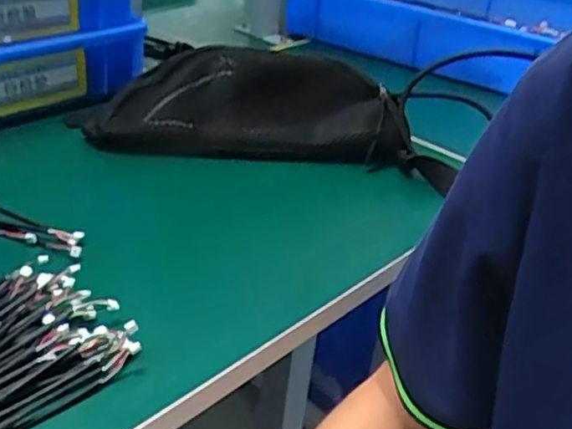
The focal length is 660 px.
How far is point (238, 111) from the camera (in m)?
0.556
